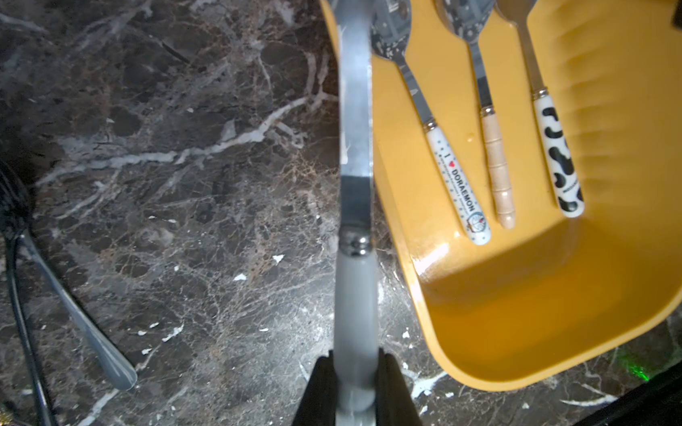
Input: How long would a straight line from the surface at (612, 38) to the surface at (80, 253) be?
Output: 34 cm
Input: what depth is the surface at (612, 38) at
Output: 15 cm
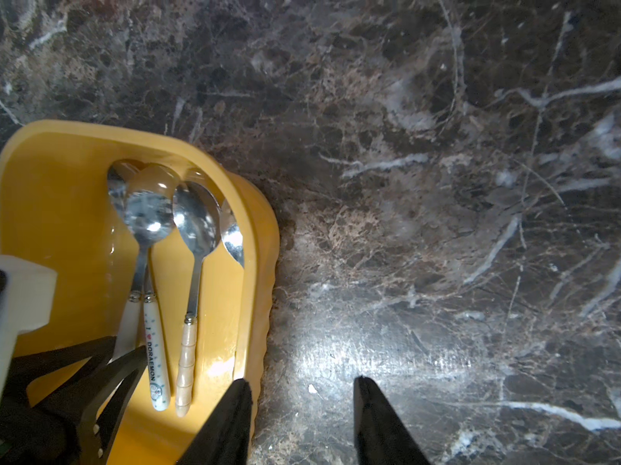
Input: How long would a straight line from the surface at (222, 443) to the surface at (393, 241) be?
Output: 13 cm
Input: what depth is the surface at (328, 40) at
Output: 15 cm
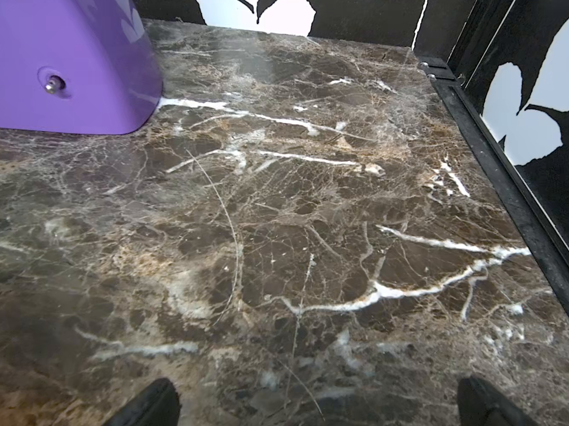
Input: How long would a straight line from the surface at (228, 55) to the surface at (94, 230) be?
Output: 22 cm
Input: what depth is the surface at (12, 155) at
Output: 22 cm
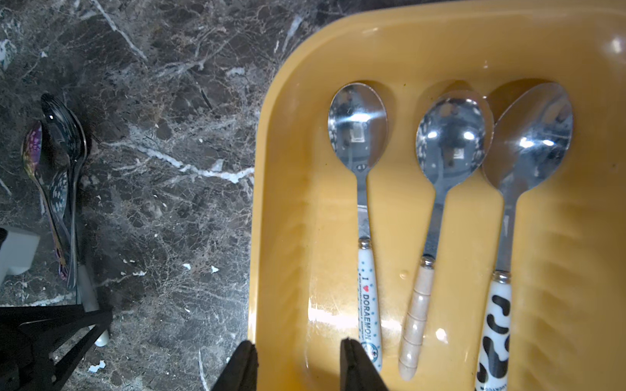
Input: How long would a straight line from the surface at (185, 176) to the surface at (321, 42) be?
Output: 16 cm
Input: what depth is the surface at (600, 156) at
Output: 14 cm
